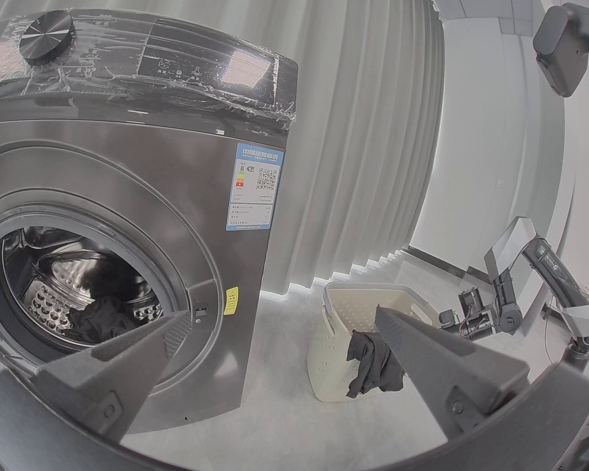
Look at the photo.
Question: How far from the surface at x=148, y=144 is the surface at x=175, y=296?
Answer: Estimated: 0.20 m.

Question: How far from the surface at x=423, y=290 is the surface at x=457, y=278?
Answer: Estimated: 0.75 m.

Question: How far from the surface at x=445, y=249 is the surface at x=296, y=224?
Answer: Estimated: 1.93 m.

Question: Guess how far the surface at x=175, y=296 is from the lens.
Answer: 0.25 m or so.

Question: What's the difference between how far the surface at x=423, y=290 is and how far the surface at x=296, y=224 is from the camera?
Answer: 0.50 m.

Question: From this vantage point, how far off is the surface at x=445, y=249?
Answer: Roughly 1.91 m.

